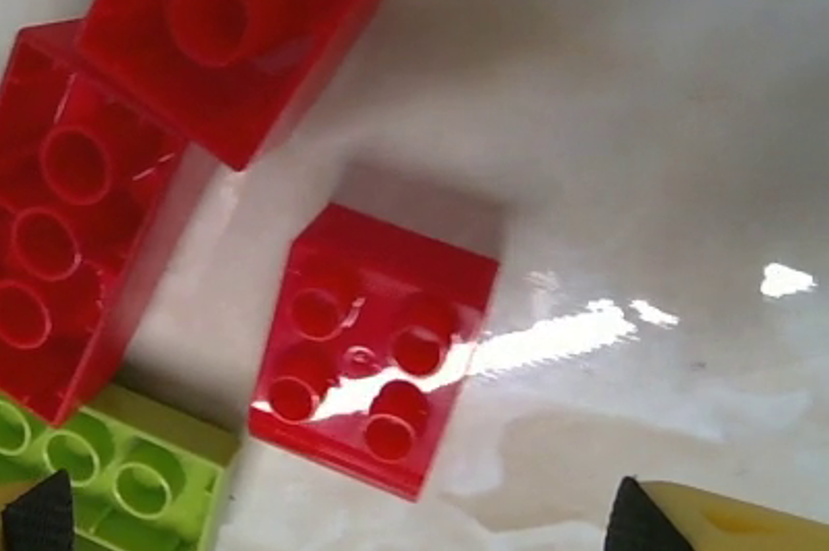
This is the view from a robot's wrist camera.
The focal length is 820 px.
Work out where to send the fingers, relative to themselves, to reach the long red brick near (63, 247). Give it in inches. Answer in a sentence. Move 1.8 inches to the left, 0.3 inches up and 2.1 inches forward.
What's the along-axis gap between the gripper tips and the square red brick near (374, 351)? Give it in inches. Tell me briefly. The square red brick near (374, 351): 1.4 inches.
